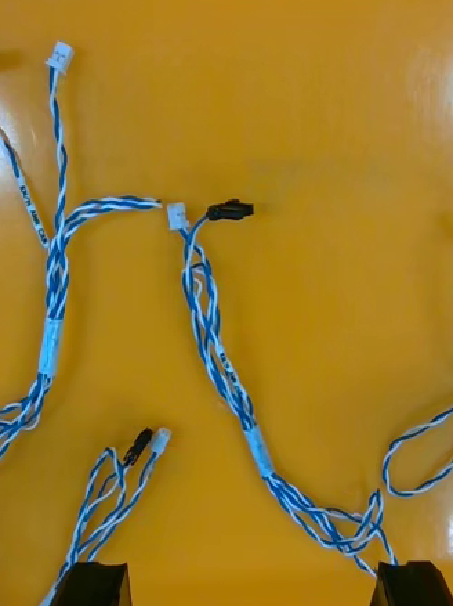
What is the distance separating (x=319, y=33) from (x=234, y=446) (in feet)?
0.460

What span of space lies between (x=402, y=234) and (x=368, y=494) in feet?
0.324

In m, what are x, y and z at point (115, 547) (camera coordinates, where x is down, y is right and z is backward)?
(0.095, -0.043, -0.212)

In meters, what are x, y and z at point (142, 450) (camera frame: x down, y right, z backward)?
(0.051, -0.029, -0.190)

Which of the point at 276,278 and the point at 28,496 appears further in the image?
the point at 28,496

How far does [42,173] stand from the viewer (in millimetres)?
176

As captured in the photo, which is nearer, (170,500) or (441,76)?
(441,76)

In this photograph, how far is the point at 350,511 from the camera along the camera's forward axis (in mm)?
205

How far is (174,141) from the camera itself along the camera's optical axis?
17.3cm

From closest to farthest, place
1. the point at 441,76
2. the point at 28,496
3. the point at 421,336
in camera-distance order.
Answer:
the point at 441,76
the point at 421,336
the point at 28,496

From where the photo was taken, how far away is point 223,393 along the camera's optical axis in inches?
7.42

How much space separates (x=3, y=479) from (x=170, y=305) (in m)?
0.093

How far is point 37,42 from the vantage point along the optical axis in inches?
6.56

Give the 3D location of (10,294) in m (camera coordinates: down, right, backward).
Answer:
(-0.003, -0.072, -0.187)

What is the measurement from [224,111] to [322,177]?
37 mm

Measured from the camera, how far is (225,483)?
0.203m

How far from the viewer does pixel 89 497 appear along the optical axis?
204mm

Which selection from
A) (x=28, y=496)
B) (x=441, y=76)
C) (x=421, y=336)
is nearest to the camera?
(x=441, y=76)

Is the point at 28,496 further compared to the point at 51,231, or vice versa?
the point at 28,496

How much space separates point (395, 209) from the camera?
0.176 metres

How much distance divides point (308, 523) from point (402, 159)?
137 millimetres

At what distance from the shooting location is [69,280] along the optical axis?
0.185 m

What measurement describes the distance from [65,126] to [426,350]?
0.460ft
